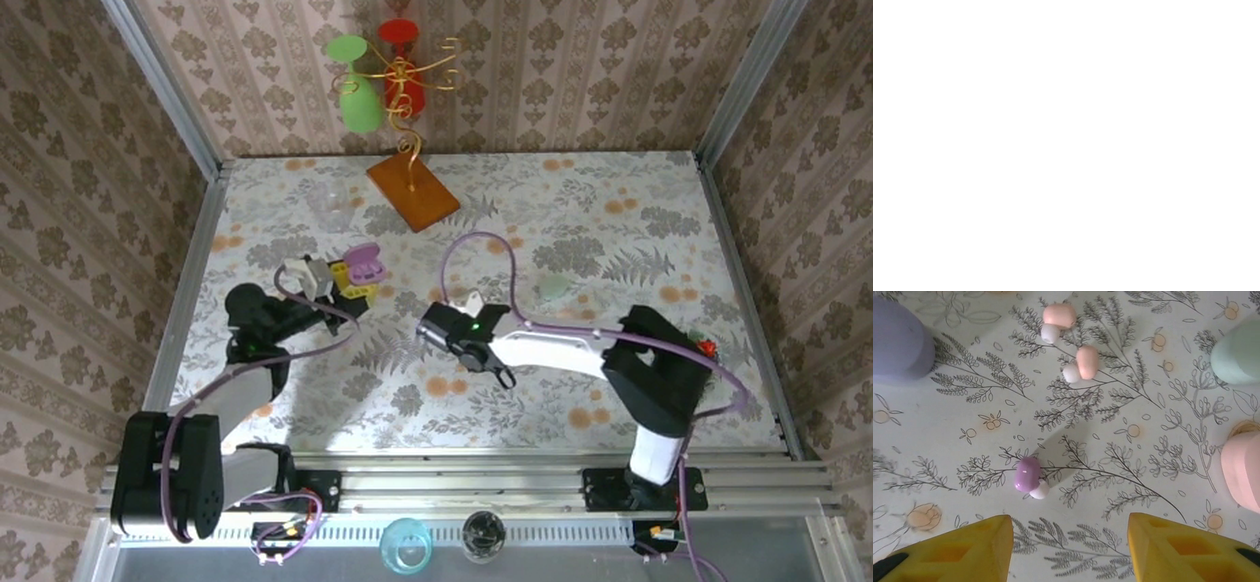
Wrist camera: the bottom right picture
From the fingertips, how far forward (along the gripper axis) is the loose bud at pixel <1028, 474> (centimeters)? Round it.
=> Still 5cm.
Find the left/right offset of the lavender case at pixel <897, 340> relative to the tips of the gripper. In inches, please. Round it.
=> 3in to the left to line up with the lavender case at pixel <897, 340>.
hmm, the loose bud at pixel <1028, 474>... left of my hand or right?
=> Confirmed: left.
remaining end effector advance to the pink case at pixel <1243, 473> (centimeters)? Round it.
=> 6cm more.
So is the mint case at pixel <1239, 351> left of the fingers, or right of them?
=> That's right.
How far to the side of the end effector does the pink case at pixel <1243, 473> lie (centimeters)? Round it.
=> 12cm to the right to line up with the pink case at pixel <1243, 473>.
